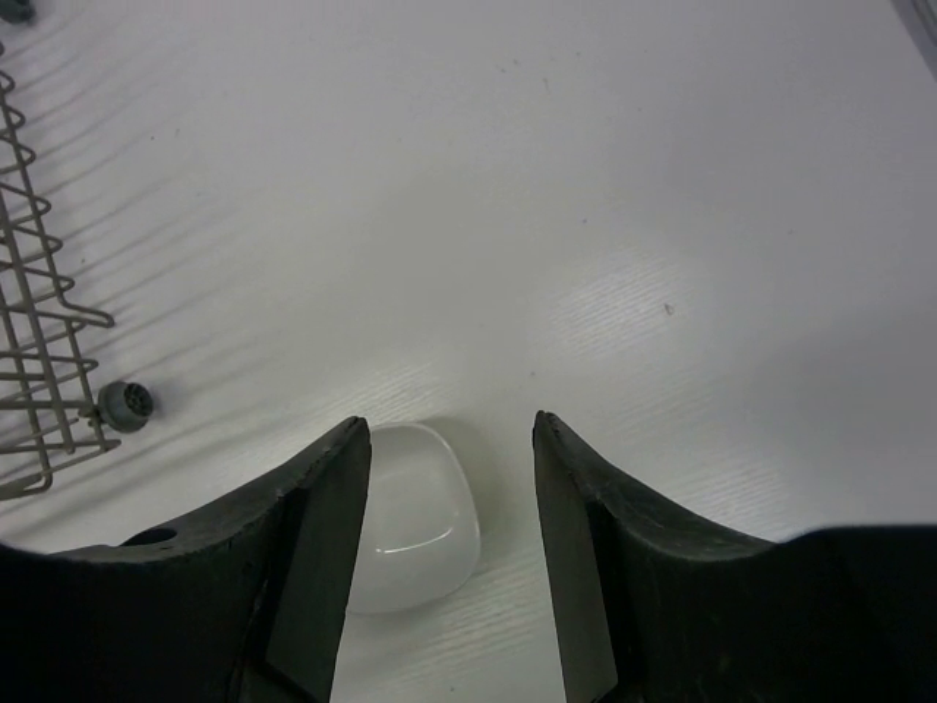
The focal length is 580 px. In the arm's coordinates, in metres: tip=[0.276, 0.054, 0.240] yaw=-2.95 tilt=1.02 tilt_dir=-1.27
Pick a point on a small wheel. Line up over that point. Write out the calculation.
Small wheel: pixel (125, 403)
Where the gripper would land: (527, 431)
Offset right in the image ≈ -0.253 m
Offset up in the image ≈ 0.021 m
Image right, in the arm's axes = (cos(yaw), sin(yaw)) = (cos(-2.95), sin(-2.95)) = (-0.982, -0.190)
Image up, in the arm's axes = (-sin(yaw), cos(yaw)) = (0.190, -0.982)
Move = offset right × image right + offset up × image up = -0.253 × (-0.982, -0.190) + 0.021 × (0.190, -0.982) = (0.252, 0.027) m
Goal = tip + move = (0.276, 0.054) + (0.252, 0.027) = (0.528, 0.081) m
Length of the move = √(0.252² + 0.027²) = 0.253 m
Already lined up (within 0.02 m)? 0.253 ≥ 0.02, so no
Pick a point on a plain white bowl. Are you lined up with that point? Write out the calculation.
Plain white bowl: pixel (420, 542)
Where the gripper would land: (527, 431)
Offset right in the image ≈ -0.071 m
Offset up in the image ≈ -0.070 m
Image right, in the arm's axes = (cos(yaw), sin(yaw)) = (cos(-2.95), sin(-2.95)) = (-0.982, -0.190)
Image up, in the arm's axes = (-sin(yaw), cos(yaw)) = (0.190, -0.982)
Move = offset right × image right + offset up × image up = -0.071 × (-0.982, -0.190) + (-0.070) × (0.190, -0.982) = (0.056, 0.082) m
Goal = tip + move = (0.276, 0.054) + (0.056, 0.082) = (0.332, 0.136) m
Length of the move = √(0.056² + 0.082²) = 0.099 m
Lined up (within 0.02 m)? 0.099 ≥ 0.02, so no
